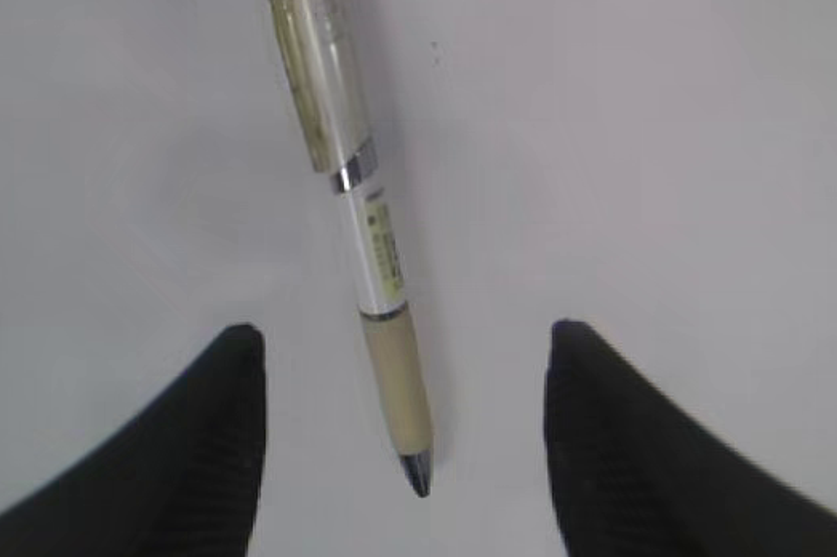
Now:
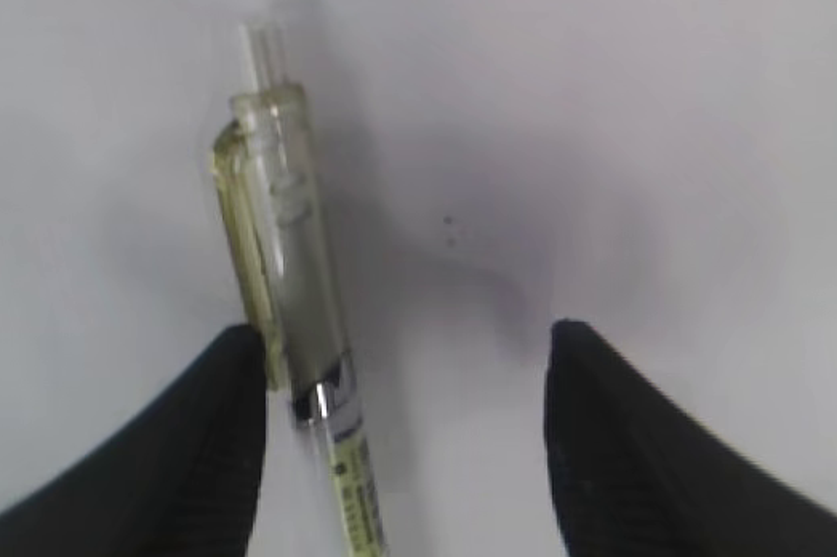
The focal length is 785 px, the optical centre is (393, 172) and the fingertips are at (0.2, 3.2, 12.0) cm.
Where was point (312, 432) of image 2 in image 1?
[349, 196]
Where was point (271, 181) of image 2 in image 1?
[312, 11]
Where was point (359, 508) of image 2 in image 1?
[385, 250]
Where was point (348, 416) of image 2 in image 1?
[374, 184]
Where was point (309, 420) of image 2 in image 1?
[347, 189]
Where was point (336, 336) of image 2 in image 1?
[362, 127]
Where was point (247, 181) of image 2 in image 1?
[295, 13]
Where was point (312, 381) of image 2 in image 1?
[347, 158]
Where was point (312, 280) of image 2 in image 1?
[345, 85]
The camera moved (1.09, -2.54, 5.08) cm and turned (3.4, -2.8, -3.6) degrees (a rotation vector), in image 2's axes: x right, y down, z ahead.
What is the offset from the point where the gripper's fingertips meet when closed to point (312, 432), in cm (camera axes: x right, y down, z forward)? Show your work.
Match in image 1: (349, 196)
Lens distortion: small
Corrected for the turn = (349, 196) rotated by (-3.4, 2.8, 3.6) degrees = (384, 241)
Shift in y = 241 - 432 = -191 px
Pixels from centre = 241 - 172 = 69 px
Depth = (focal length * move down - pixels from centre * move ahead) / shift = (785 * (-2.54) - 69 * 5.08) / (-191) = (-1993.9 - 350.52) / (-191) = -2344.42 / (-191) = 12.3 cm
Right of the camera = (x - centre x) * depth / focal length = (312 - 393) * 12.3 / 785 = -1.3 cm
Down from the camera = (y - centre y) * depth / focal length = (432 - 172) * 12.3 / 785 = 4.1 cm
Offset = (right, down, depth) - fingertips = (-1.3, 4.1, 12.3) - (0.2, 3.2, 12.0) = (-1.5, 0.9, 0.3) cm
Between the fingers? yes
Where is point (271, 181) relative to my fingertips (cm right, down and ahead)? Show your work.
Match in image 1: (312, 11)
Lens distortion: small
Corrected for the turn = (312, 11) rotated by (-3.4, 2.8, 3.6) degrees = (360, 56)
Shift in y = 56 - 181 = -125 px
Pixels from centre = 56 - 172 = -116 px
Depth = (focal length * move down - pixels from centre * move ahead) / shift = (785 * (-2.54) - (-116) * 5.08) / (-125) = (-1993.9 - (-589.28)) / (-125) = -1404.62 / (-125) = 11.2 cm
Right of the camera = (x - centre x) * depth / focal length = (271 - 393) * 11.2 / 785 = -1.7 cm
Down from the camera = (y - centre y) * depth / focal length = (181 - 172) * 11.2 / 785 = 0.1 cm
Offset = (right, down, depth) - fingertips = (-1.7, 0.1, 11.2) - (0.2, 3.2, 12.0) = (-1.9, -3.1, -0.8) cm
Between the fingers? no
